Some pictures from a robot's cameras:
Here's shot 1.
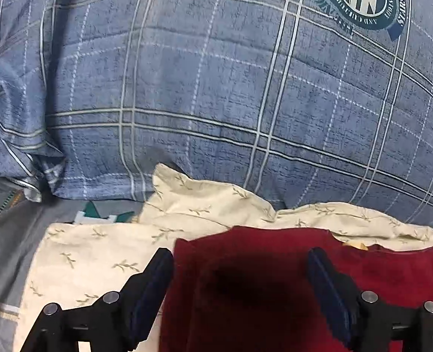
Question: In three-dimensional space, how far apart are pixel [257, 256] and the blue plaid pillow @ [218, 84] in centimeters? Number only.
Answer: 17.3

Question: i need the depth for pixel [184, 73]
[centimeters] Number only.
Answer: 22.4

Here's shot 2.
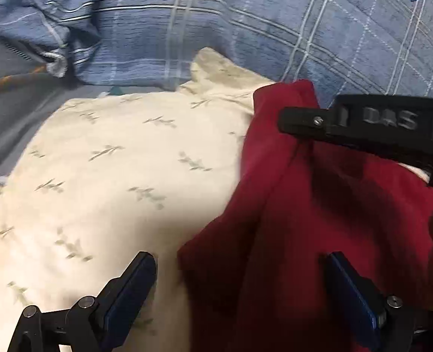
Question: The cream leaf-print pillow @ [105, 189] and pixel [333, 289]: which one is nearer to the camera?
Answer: pixel [333, 289]

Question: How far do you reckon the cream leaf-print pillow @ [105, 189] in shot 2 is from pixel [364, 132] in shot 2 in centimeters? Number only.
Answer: 14.4

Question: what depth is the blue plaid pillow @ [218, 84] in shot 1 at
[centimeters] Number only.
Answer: 22.8

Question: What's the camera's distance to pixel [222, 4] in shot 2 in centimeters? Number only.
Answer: 21.3

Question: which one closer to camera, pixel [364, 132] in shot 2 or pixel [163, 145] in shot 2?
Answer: pixel [364, 132] in shot 2

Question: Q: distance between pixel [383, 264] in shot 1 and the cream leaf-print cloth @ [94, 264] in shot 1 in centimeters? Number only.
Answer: 34.2

